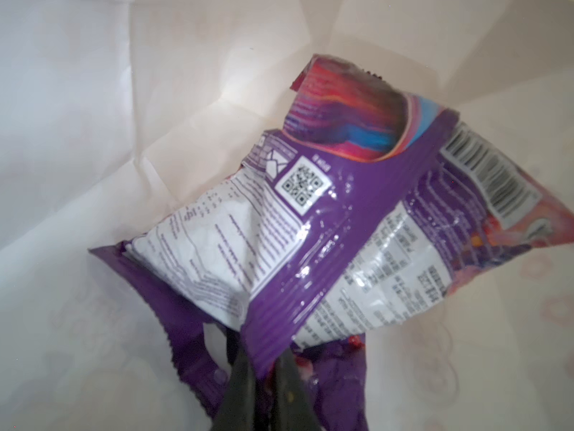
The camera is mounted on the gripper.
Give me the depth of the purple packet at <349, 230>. 83 millimetres
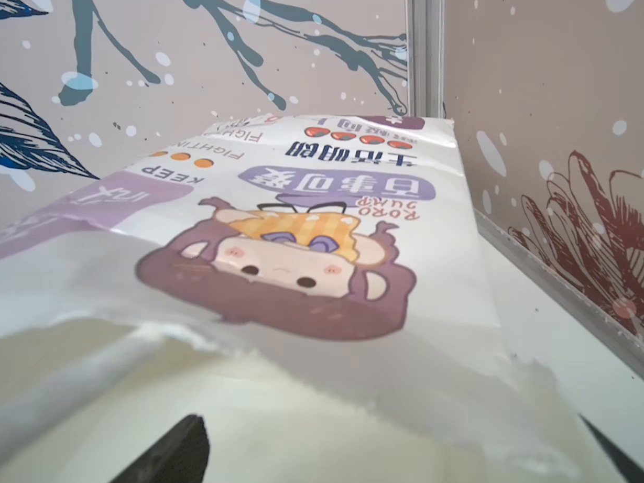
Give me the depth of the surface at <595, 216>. 267 millimetres
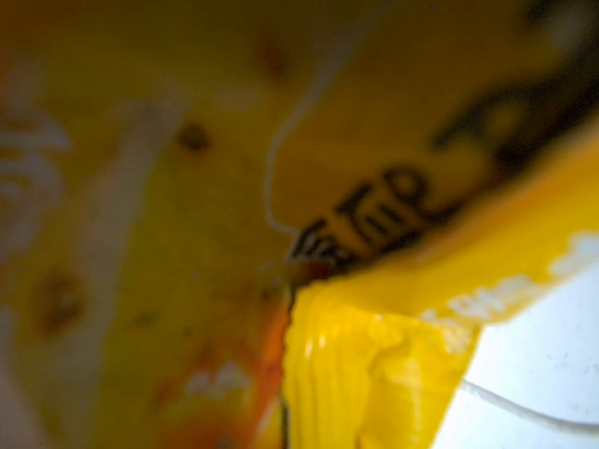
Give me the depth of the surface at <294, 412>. 71 millimetres
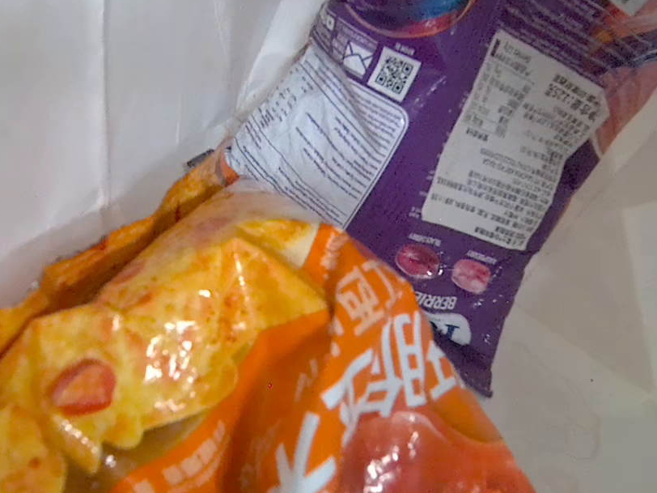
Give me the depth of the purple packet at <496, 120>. 188 millimetres
